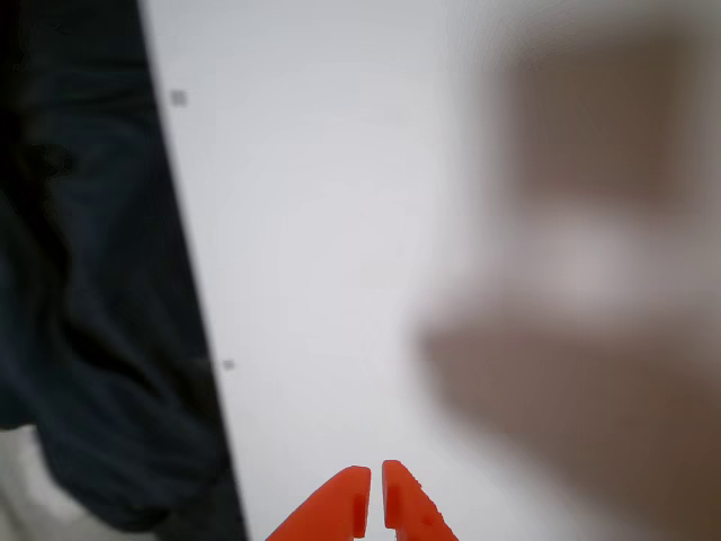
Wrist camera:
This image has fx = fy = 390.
<question>How far does the camera sit from pixel <331, 321>? (in mm) Digits only.</question>
<answer>173</answer>
<question>Along the viewing direction, how far away is pixel <530, 210>? (in mm) Digits only.</question>
<answer>106</answer>
<question>Find the real distance, not the image one, between pixel <530, 210> and pixel <345, 218>. (in mm) Digits only.</question>
<answer>66</answer>
<question>How far away from the viewer does pixel <488, 175> sit? (in mm) Digits only.</question>
<answer>110</answer>
